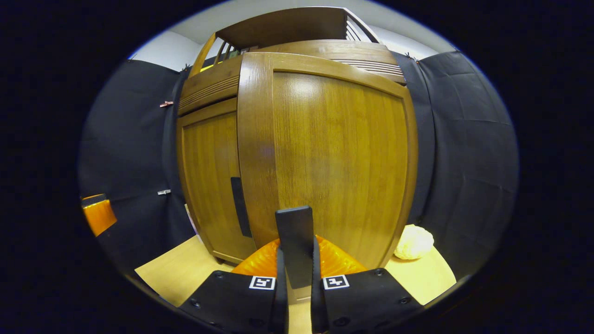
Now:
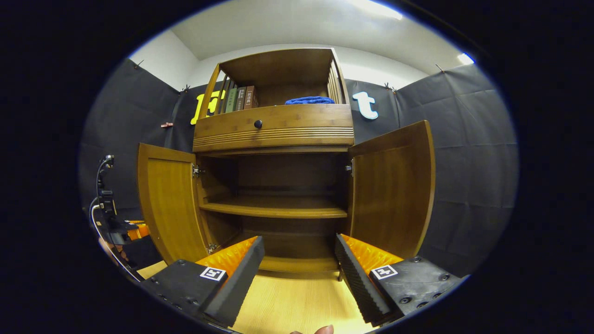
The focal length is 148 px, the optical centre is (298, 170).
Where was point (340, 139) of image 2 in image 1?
[387, 76]
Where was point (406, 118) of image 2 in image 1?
[434, 86]
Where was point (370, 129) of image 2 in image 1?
hidden
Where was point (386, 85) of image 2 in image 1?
[407, 54]
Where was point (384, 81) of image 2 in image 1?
[403, 51]
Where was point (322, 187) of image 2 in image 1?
hidden
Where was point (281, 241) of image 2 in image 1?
hidden
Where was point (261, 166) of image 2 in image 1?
hidden
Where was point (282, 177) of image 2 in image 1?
hidden
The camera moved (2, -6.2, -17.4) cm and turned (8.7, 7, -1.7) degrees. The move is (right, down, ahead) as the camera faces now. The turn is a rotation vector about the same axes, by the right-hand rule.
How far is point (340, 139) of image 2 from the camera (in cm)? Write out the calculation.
Same point in image 1: (387, 76)
Lens distortion: too large to triangulate
Estimated depth ≈ 41.4 cm
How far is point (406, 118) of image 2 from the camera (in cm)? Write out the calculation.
Same point in image 1: (434, 86)
Lens distortion: too large to triangulate
Estimated depth ≈ 90.5 cm
